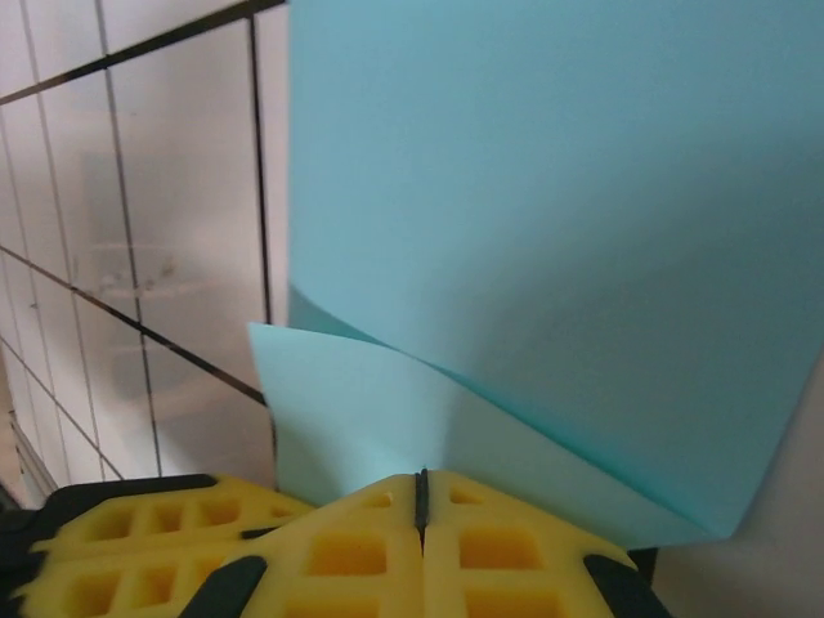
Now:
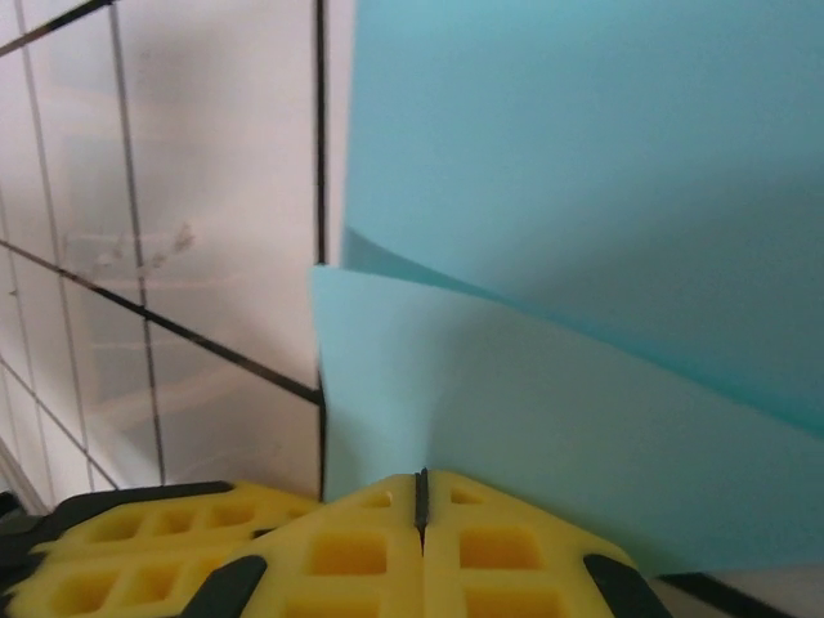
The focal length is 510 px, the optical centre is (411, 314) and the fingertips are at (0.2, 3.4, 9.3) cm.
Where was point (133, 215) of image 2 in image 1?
[128, 244]
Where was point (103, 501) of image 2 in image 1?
[93, 494]
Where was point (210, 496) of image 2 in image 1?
[195, 490]
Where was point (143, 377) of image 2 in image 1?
[142, 384]
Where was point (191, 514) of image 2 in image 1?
[179, 510]
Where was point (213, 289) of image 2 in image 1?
[192, 311]
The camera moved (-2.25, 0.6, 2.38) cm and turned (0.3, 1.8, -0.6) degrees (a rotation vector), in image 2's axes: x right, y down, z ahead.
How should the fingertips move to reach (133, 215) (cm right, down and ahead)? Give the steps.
Same point in image 1: (128, 244)
Lens distortion: small
Corrected for the turn = (128, 244) rotated by (-0.3, -1.8, 0.6) degrees = (108, 242)
Disparity in y = 242 - 215 = 27 px
Pixels from centre = 242 - 314 = -72 px
Depth = (focal length × move down - pixels from centre × move ahead) / disparity = (510 × 0.6 - (-72) × 2.38) / 27 = (306 - (-171.36)) / 27 = 477.36 / 27 = 17.7 cm
Right of the camera ≈ -9.8 cm
Down from the camera ≈ -3.5 cm
From the fingertips = (right, down, depth) - fingertips = (-9.8, -3.5, 17.7) - (0.2, 3.4, 9.3) = (-10.0, -6.9, 8.4) cm
Is that point where the fingertips would close? no
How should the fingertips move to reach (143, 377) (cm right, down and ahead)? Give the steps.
Same point in image 1: (142, 384)
Lens distortion: small
Corrected for the turn = (142, 384) rotated by (-0.3, -1.8, 0.6) degrees = (120, 385)
Disparity in x = 120 - 143 = -23 px
Pixels from centre = 120 - 411 = -291 px
Depth = (focal length × move right - pixels from centre × move ahead) / disparity = (510 × (-2.25) - (-291) × 2.38) / (-23) = (-1147.5 - (-692.58)) / (-23) = -454.92 / (-23) = 19.8 cm
Right of the camera = (x - centre x) × depth / focal length = (143 - 411) × 19.8 / 510 = -10.4 cm
Down from the camera = (y - centre y) × depth / focal length = (377 - 314) × 19.8 / 510 = 2.4 cm
From the fingertips = (right, down, depth) - fingertips = (-10.4, 2.4, 19.8) - (0.2, 3.4, 9.3) = (-10.6, -1.0, 10.5) cm
Is that point where the fingertips would close? no
